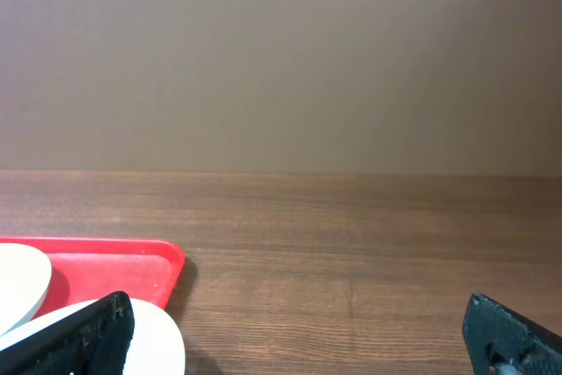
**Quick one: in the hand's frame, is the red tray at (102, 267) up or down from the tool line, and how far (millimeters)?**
Move the gripper 172 mm down.

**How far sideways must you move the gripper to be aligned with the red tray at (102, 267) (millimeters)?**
Just about 219 mm to the left.

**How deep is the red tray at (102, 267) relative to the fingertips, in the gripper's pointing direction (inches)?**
Close to 9.2 in.

